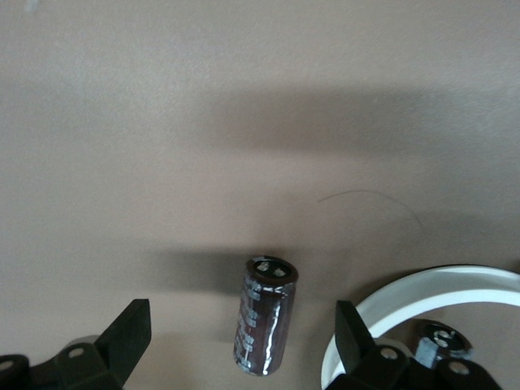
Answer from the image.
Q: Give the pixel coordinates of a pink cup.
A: Pink cup not found
Q: Find a capacitor and give the pixel.
A: (264, 315)
